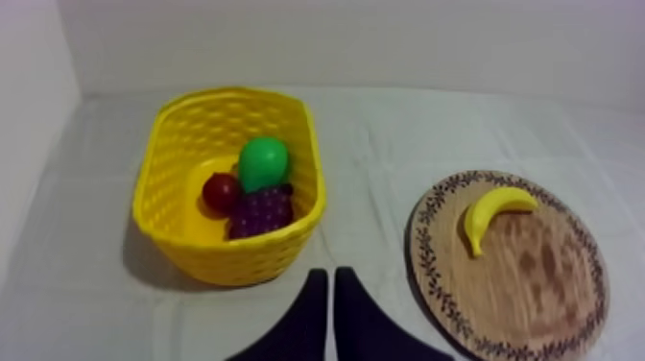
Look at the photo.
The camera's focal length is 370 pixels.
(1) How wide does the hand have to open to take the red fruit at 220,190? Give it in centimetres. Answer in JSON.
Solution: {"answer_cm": 4}
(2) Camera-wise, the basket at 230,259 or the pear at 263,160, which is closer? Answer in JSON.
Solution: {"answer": "basket"}
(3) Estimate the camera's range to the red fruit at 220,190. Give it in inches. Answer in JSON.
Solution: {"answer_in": 16}
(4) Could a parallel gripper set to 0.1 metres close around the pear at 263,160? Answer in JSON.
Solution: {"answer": true}
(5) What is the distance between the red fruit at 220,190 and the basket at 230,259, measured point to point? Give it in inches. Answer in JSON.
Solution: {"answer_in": 5}
